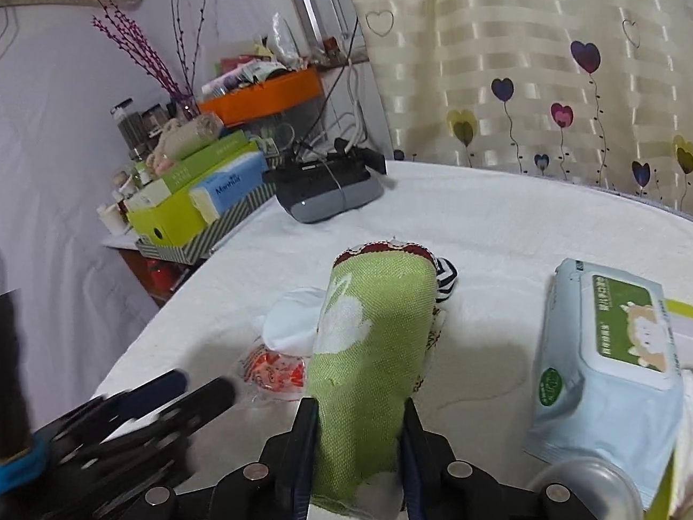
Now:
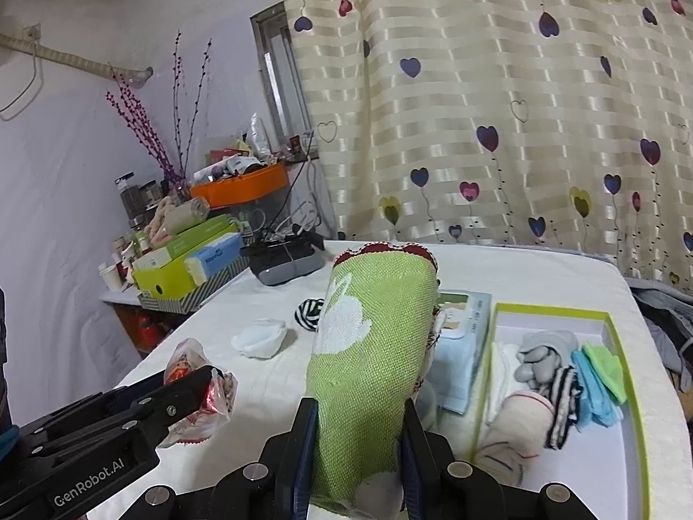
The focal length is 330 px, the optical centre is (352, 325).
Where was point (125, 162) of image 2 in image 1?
[120, 88]
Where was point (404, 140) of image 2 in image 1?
[482, 41]
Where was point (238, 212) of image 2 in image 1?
[260, 128]
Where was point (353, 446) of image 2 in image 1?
moved
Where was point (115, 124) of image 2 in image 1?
[106, 49]
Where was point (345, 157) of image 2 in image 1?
[405, 55]
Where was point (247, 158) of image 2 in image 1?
[268, 63]
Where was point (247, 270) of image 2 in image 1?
[272, 200]
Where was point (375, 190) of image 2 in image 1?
[443, 100]
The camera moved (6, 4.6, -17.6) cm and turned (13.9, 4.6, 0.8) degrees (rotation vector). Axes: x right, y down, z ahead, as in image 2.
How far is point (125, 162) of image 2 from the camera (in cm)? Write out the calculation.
In image 1: (120, 88)
Lens distortion: too large to triangulate
Estimated depth ≈ 92.6 cm
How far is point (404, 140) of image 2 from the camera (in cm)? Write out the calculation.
In image 1: (482, 41)
Lens distortion: too large to triangulate
Estimated depth ≈ 66.2 cm
